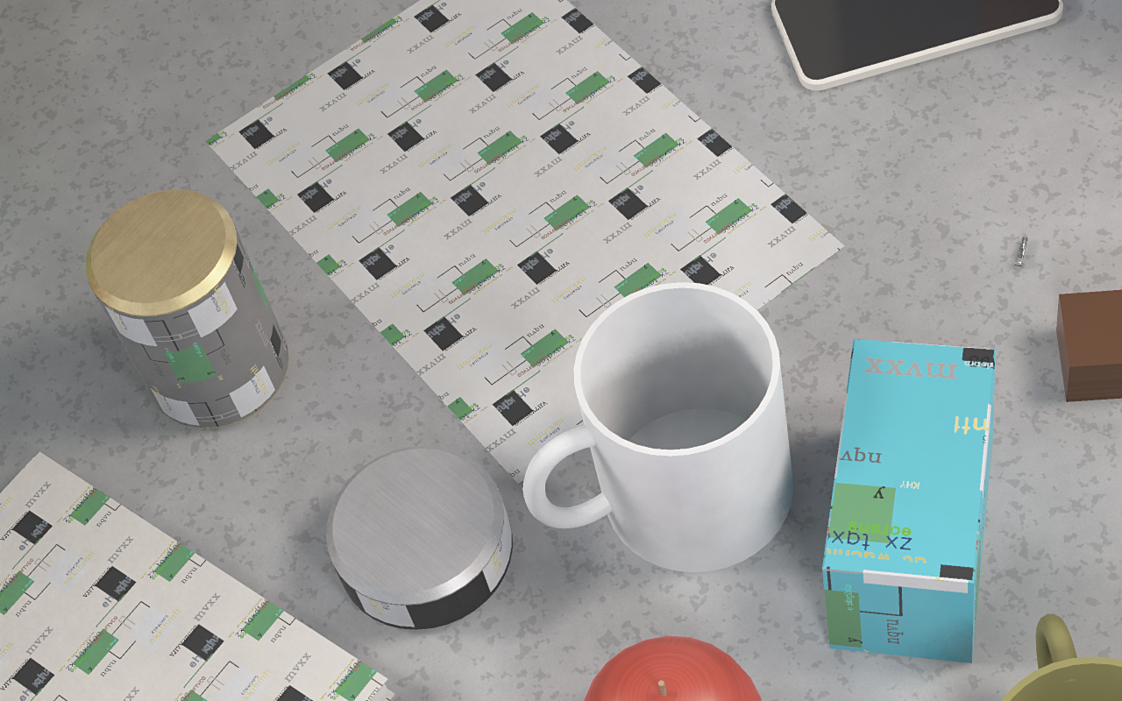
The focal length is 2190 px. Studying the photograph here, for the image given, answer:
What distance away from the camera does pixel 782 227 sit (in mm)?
1132

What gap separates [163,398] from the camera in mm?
1095

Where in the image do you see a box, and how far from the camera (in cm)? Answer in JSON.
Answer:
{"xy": [910, 500], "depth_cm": 94.4}

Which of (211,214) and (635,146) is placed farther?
(635,146)

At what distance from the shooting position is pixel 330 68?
123.9 centimetres

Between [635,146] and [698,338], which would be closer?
[698,338]

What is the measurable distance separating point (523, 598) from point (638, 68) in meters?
0.33

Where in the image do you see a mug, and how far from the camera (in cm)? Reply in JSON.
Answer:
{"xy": [678, 399], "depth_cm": 106.5}

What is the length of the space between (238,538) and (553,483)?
6.19 inches

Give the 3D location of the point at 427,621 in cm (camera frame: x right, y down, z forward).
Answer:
(-6.2, 12.6, 102.1)

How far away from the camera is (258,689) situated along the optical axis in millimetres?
1009

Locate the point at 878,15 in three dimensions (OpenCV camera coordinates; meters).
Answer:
(0.173, -0.182, 1.191)

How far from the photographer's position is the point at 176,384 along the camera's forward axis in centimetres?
107.6

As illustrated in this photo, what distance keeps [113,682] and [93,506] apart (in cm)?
9.8

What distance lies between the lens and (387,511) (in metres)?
1.03

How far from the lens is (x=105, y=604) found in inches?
41.16

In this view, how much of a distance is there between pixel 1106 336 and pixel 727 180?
0.737 ft

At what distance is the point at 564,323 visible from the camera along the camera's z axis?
1118 millimetres
